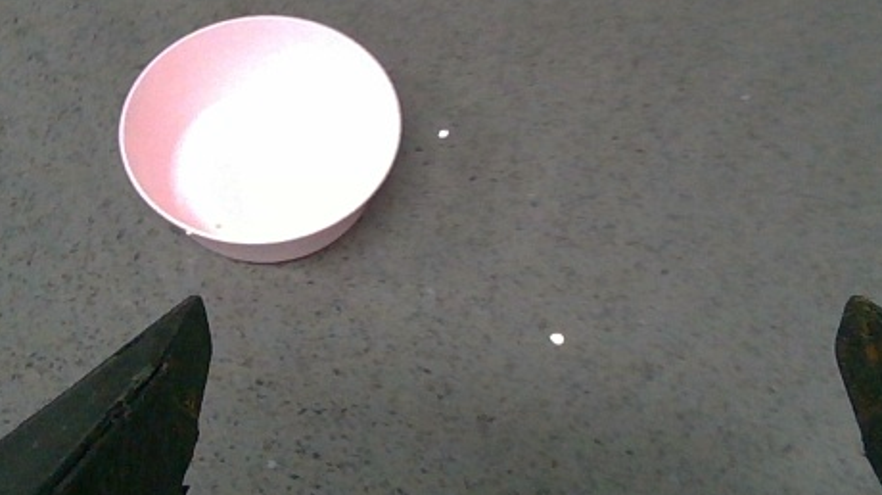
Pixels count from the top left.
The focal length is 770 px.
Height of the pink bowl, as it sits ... 4.5 cm.
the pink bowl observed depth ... 37.9 cm.
